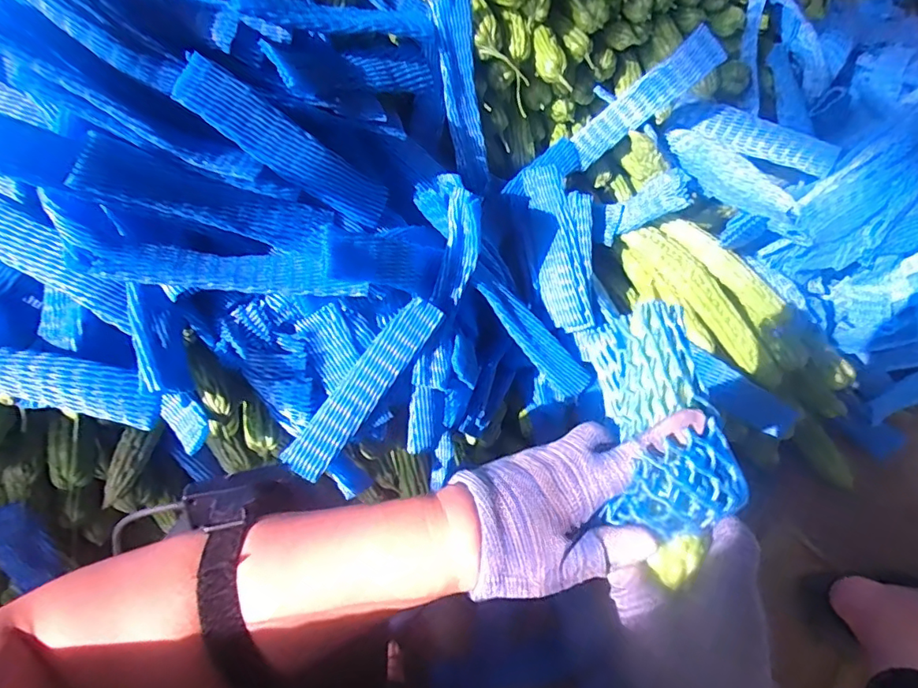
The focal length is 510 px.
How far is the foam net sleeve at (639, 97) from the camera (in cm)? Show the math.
Opposite edges: (579, 156), (717, 40)
True size ~ 26.8 cm
Apparent size = sqrt((717 - 579)**2 + (156 - 40)**2) = 180 px
Distance = focal length * true size / apparent size = 510 * 26.8 / 180 = 75.9 cm
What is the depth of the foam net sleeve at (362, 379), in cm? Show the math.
Opposite edges: (431, 303), (295, 472)
True size ~ 25.3 cm
Apparent size = sqrt((431 - 295)**2 + (472 - 303)**2) = 217 px
Distance = focal length * true size / apparent size = 510 * 25.3 / 217 = 59.5 cm
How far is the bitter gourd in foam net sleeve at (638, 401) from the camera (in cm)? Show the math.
Opposite edges: (591, 329), (686, 581)
True size ~ 17.1 cm
Apparent size = sqrt((686 - 591)**2 + (581 - 329)**2) = 269 px
Distance = focal length * true size / apparent size = 510 * 17.1 / 269 = 32.4 cm
